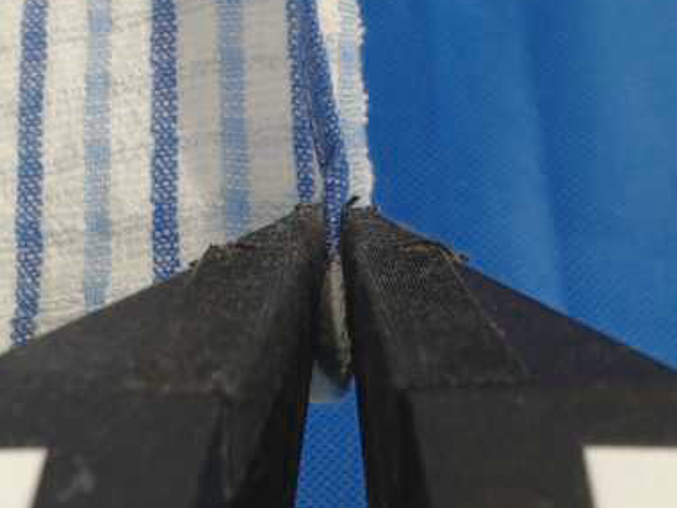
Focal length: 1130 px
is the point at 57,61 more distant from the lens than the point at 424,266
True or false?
True
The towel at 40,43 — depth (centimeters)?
It's 19.1 centimetres away.
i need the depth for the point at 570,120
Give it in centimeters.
Approximately 20.4 centimetres.
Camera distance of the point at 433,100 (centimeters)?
20.1 centimetres from the camera.
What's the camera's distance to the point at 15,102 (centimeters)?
The depth is 18.9 centimetres.
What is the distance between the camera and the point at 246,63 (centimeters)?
Depth: 18.6 centimetres.
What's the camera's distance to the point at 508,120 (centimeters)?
Approximately 20.2 centimetres.
